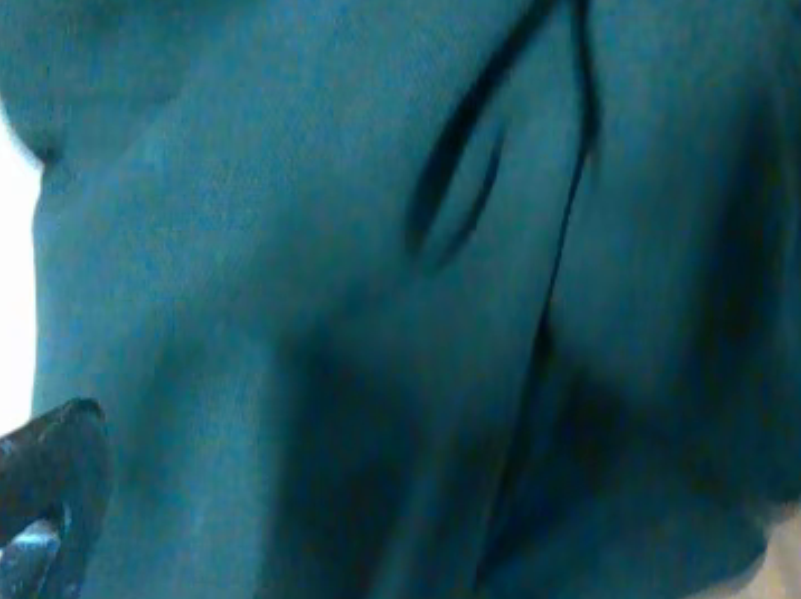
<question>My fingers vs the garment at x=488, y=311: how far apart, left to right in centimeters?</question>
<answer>Right: 0.3 cm</answer>
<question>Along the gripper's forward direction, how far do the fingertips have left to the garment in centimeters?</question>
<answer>4.5 cm</answer>
